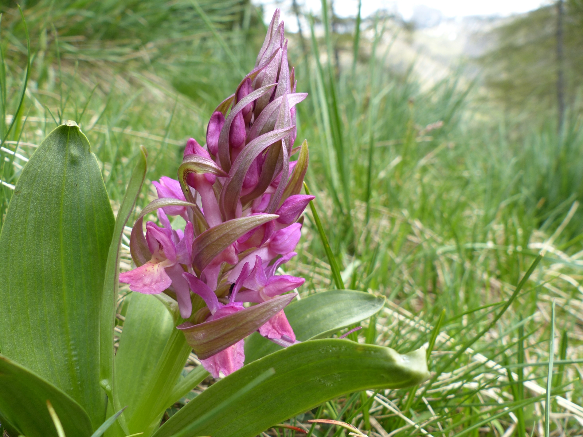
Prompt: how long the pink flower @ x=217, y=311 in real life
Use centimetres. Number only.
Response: 2.3

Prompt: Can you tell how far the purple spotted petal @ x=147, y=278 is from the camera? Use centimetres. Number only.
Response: 10.8

